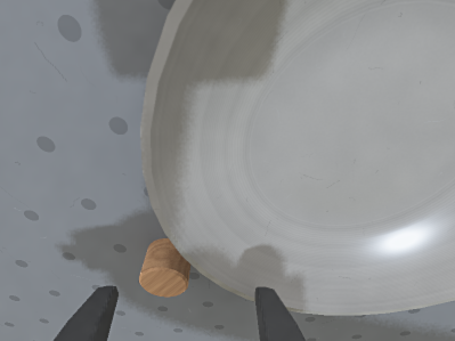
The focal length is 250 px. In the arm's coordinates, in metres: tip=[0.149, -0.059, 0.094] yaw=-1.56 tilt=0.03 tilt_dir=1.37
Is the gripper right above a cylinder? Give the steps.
Cylinder: pixel (164, 269)
Where the gripper would land: (194, 222)
Gap right in the picture ≈ -0.013 m
Gap up in the picture ≈ -0.014 m
Picture right, in the arm's axes = (cos(yaw), sin(yaw)) = (cos(-1.56), sin(-1.56)) = (0.011, -1.000)
Picture up, in the arm's axes = (-sin(yaw), cos(yaw)) = (1.000, 0.011)
Move = gap right × picture right + gap up × picture up = -0.013 × (0.011, -1.000) + (-0.014) × (1.000, 0.011) = (-0.014, 0.013) m
Goal = tip + move = (0.149, -0.059) + (-0.014, 0.013) = (0.135, -0.046) m
Distance to move = √((-0.014)² + 0.013²) = 0.019 m
Lined up (within 0.02 m)? 0.019 < 0.02, so yes
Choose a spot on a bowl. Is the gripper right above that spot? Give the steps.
Bowl: pixel (350, 90)
Where the gripper would land: (194, 222)
Gap right in the picture ≈ 0.060 m
Gap up in the picture ≈ 0.072 m
Picture right, in the arm's axes = (cos(yaw), sin(yaw)) = (cos(-1.56), sin(-1.56)) = (0.011, -1.000)
Picture up, in the arm's axes = (-sin(yaw), cos(yaw)) = (1.000, 0.011)
Move = gap right × picture right + gap up × picture up = 0.060 × (0.011, -1.000) + 0.072 × (1.000, 0.011) = (0.073, -0.059) m
Goal = tip + move = (0.149, -0.059) + (0.073, -0.059) = (0.222, -0.118) m
Distance to move = √(0.073² + (-0.059)²) = 0.094 m
Lined up (within 0.02 m)? 0.094 ≥ 0.02, so no
